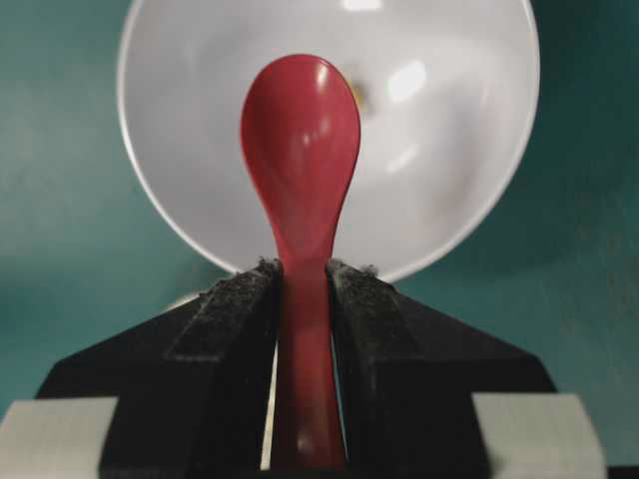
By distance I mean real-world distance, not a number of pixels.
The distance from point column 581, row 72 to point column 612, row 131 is 28 mm.
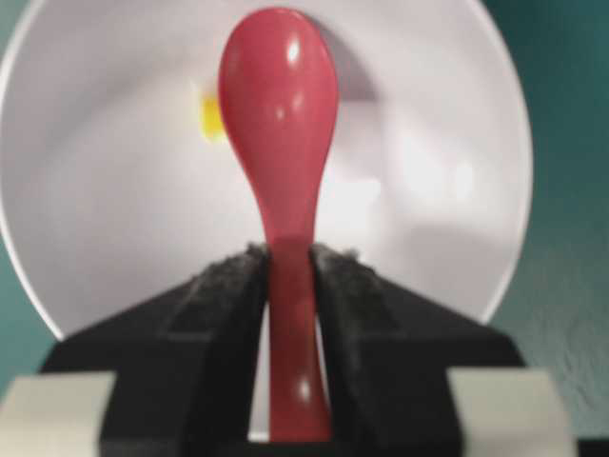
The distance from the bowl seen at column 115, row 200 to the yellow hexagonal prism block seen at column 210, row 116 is 45 mm.
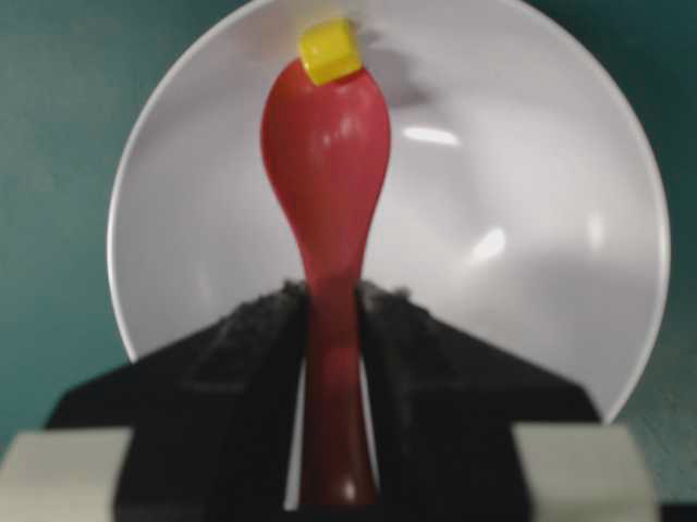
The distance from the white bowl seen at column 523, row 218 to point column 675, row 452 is 113 mm.
